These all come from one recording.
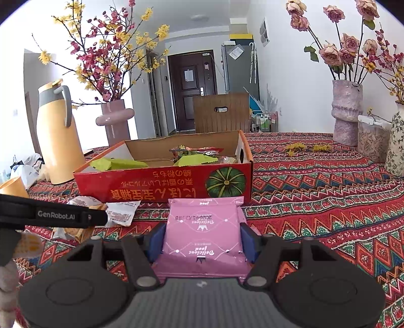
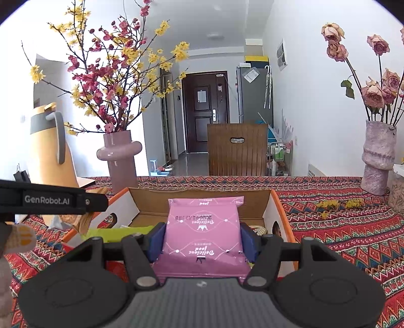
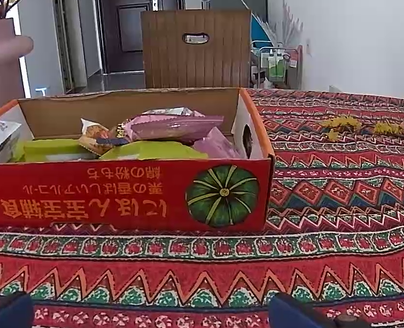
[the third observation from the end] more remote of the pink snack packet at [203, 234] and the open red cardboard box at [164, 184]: open red cardboard box
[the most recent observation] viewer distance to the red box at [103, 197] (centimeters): 28.5
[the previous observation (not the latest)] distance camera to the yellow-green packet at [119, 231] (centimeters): 25.4
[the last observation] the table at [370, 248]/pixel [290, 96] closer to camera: table at [370, 248]
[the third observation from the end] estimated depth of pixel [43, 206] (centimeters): 10.4
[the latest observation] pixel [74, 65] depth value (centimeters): 364.9
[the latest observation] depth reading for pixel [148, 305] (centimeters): 22.5
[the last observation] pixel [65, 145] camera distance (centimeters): 39.1
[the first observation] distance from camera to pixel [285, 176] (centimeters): 35.2
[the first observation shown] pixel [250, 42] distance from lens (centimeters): 239.2
